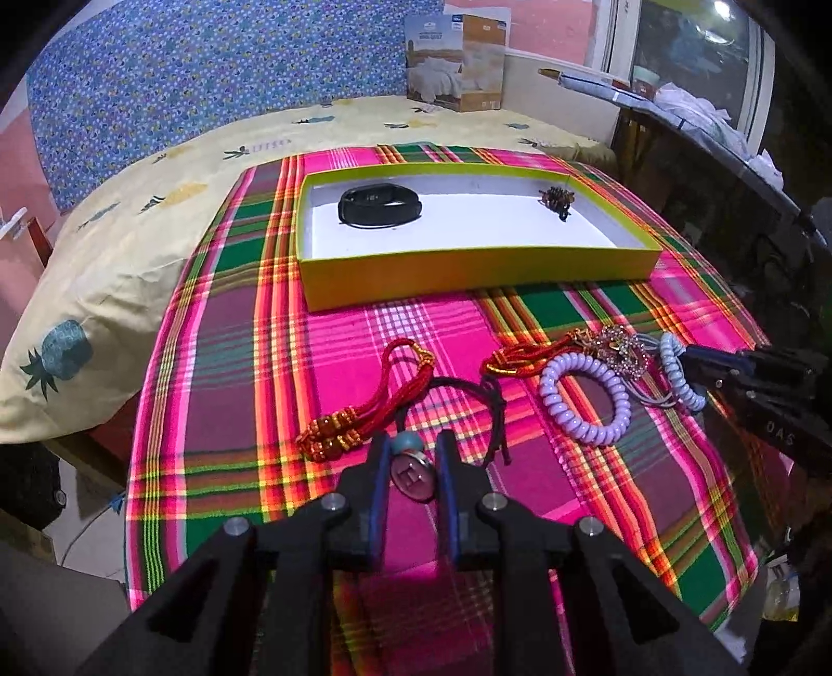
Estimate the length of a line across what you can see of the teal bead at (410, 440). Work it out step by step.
Actual span ~ 1.2 cm
Endpoints: (391, 443), (422, 439)
Span in the image = sqrt((422 - 391)**2 + (443 - 439)**2) = 31 px
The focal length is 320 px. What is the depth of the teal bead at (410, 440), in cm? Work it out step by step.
Depth = focal length * actual span / span in the image = 320 * 1.2 / 31 = 12.4 cm
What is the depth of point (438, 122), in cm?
86.3
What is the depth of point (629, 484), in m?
0.12
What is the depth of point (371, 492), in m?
0.08
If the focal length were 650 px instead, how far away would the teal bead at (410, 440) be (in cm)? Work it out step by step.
Depth = focal length * actual span / span in the image = 650 * 1.2 / 31 = 25.2 cm
